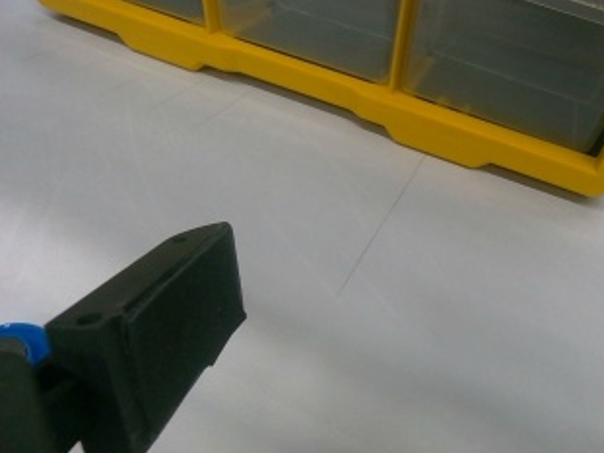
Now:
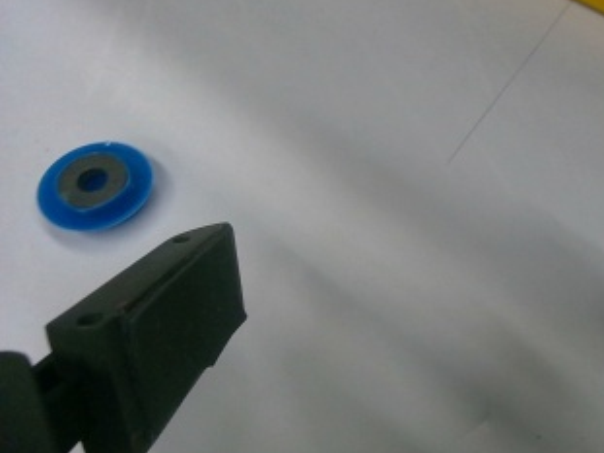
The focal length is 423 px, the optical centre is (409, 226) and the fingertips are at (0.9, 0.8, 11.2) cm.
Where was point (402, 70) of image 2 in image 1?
[292, 223]
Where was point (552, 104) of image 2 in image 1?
[420, 234]
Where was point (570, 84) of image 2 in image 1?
[432, 217]
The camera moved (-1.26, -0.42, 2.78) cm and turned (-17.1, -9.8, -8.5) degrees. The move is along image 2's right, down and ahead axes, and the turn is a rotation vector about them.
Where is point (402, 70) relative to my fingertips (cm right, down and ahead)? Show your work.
Match in image 1: (292, 223)
Lens distortion: small
Without the rotation = (292, 223) rotated by (17.1, 9.8, 8.5) degrees = (375, 82)
Shift in x = 375 − 402 = -27 px
Pixels from centre = 375 − 409 = -34 px
Depth = (focal length × move right − pixels from centre × move ahead) / shift = (423 × (-1.26) − (-34) × 2.78) / (-27) = (-532.98 − (-94.52)) / (-27) = -438.46 / (-27) = 16.2 cm
Right of the camera = (x − centre x) × depth / focal length = (402 − 409) × 16.2 / 423 = -0.3 cm
Down from the camera = (y − centre y) × depth / focal length = (70 − 226) × 16.2 / 423 = -6.0 cm
From the fingertips = (right, down, depth) − fingertips = (-0.3, -6.0, 16.2) − (0.9, 0.8, 11.2) = (-1.2, -6.8, 5.0) cm
Would the fingertips close on that exact spot? no
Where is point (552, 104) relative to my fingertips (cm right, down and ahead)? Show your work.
Match in image 1: (420, 234)
Lens distortion: small
Without the rotation = (420, 234) rotated by (17.1, 9.8, 8.5) degrees = (504, 111)
Shift in x = 504 − 552 = -48 px
Pixels from centre = 504 − 409 = 95 px
Depth = (focal length × move right − pixels from centre × move ahead) / shift = (423 × (-1.26) − 95 × 2.78) / (-48) = (-532.98 − 264.1) / (-48) = -797.08 / (-48) = 16.6 cm
Right of the camera = (x − centre x) × depth / focal length = (552 − 409) × 16.6 / 423 = 5.6 cm
Down from the camera = (y − centre y) × depth / focal length = (104 − 226) × 16.6 / 423 = -4.8 cm
From the fingertips = (right, down, depth) − fingertips = (5.6, -4.8, 16.6) − (0.9, 0.8, 11.2) = (4.7, -5.6, 5.4) cm
Would the fingertips close on that exact spot? no
